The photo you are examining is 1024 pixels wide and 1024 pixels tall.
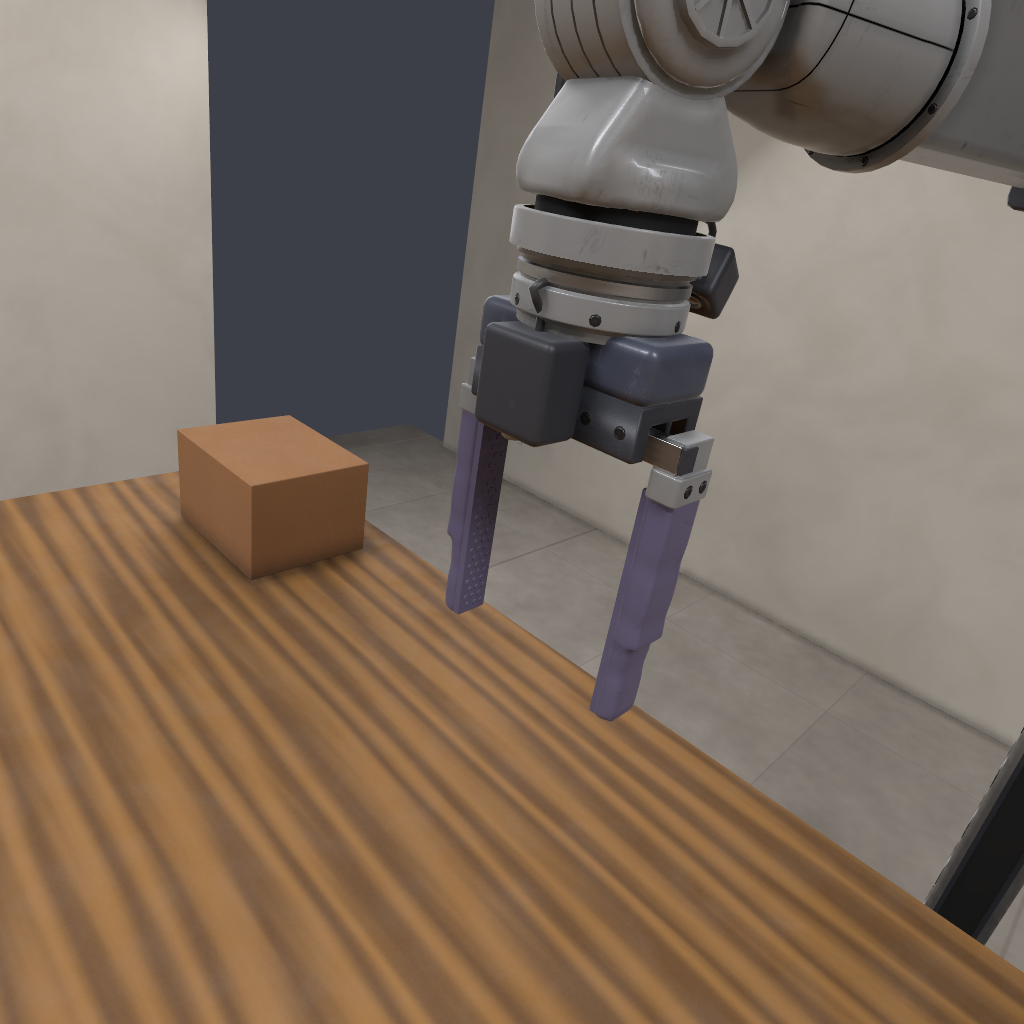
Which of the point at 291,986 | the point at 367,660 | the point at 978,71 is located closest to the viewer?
the point at 978,71

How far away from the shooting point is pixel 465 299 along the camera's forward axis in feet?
11.479

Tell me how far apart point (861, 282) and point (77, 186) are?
2.288 meters

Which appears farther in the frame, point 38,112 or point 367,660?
point 38,112

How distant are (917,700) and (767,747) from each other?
683 mm

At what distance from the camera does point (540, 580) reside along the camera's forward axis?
2733mm

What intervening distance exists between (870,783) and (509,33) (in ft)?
9.977

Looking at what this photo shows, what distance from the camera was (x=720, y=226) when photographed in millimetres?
2544

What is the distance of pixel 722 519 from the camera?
2.775 metres

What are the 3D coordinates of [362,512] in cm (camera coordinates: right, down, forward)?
(-22.0, 0.1, 107.9)

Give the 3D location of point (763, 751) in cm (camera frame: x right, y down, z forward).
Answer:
(70.4, 67.1, 205.6)

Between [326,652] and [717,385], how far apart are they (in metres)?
2.141

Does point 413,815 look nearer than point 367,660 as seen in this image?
Yes

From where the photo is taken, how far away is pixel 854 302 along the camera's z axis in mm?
2292

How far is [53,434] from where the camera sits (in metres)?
2.211

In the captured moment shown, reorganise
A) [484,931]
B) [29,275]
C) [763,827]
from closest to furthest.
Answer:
[484,931] → [763,827] → [29,275]

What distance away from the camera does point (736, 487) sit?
8.879 ft

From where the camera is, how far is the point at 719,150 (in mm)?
230

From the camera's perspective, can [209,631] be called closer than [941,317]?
Yes

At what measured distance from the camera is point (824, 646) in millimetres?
2594

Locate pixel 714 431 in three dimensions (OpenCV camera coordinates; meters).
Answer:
(0.751, -0.299, 2.722)

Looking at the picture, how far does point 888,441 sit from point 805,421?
0.271 meters

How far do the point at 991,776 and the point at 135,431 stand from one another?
2803mm
